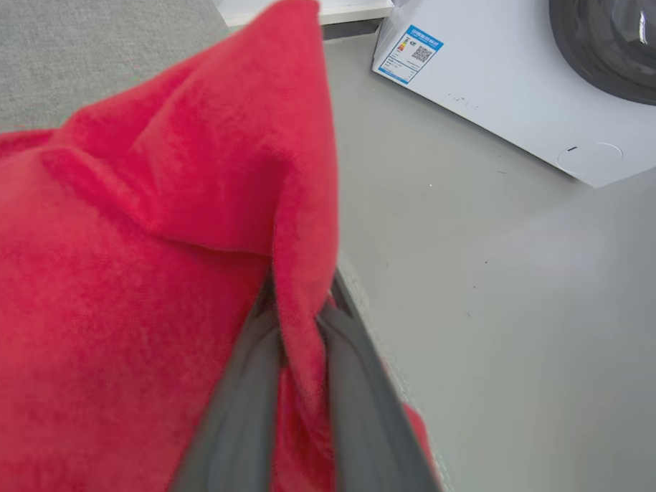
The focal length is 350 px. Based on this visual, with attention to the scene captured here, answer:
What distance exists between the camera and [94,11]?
169mm

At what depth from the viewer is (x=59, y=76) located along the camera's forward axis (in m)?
0.147

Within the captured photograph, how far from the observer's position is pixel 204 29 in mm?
203

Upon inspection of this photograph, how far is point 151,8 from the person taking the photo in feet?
0.617

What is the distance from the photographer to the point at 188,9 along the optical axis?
0.666 ft

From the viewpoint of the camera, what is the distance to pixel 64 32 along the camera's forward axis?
157 millimetres

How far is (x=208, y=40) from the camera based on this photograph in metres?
0.202

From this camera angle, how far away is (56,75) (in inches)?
5.80

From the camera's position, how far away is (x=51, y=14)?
15.7 cm
